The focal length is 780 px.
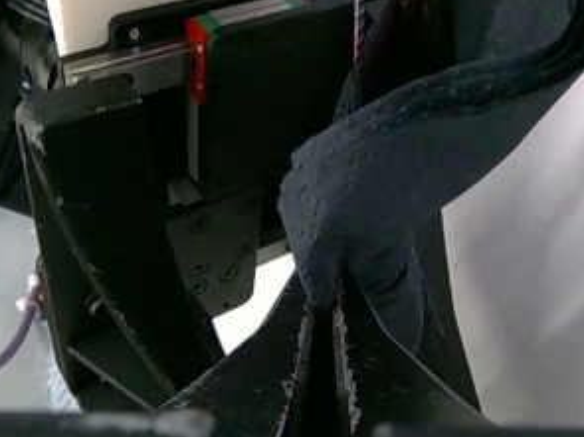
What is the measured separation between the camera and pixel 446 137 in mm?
128

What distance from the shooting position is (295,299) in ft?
0.43

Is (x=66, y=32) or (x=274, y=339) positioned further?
(x=66, y=32)

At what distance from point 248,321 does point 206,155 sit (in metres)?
0.17

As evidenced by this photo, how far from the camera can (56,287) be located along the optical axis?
18.5 cm

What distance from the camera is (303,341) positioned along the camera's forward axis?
10.7 centimetres

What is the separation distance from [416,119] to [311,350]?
0.04 m

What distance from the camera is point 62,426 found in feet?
0.12

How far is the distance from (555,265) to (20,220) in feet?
1.80

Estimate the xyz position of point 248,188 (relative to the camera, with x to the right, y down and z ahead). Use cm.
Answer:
(-1.1, -0.8, 20.6)

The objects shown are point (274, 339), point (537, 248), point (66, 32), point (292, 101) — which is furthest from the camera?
point (537, 248)

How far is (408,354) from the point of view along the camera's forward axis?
4.06 inches

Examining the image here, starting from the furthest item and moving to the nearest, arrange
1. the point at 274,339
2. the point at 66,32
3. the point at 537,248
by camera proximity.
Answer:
the point at 537,248
the point at 66,32
the point at 274,339

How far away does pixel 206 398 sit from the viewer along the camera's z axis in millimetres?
88

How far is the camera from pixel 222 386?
9.2 centimetres

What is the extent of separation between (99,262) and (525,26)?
3.78 inches

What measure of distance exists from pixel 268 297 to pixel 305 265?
20.6cm

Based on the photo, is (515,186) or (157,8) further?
(515,186)

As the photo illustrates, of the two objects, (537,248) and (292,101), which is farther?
(537,248)

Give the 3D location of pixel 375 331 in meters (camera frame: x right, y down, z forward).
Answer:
(0.012, 0.016, 0.113)

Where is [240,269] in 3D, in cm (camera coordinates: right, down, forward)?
(-1.5, 1.5, 22.8)

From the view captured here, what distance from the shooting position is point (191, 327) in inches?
6.94

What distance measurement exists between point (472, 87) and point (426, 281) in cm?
7.7
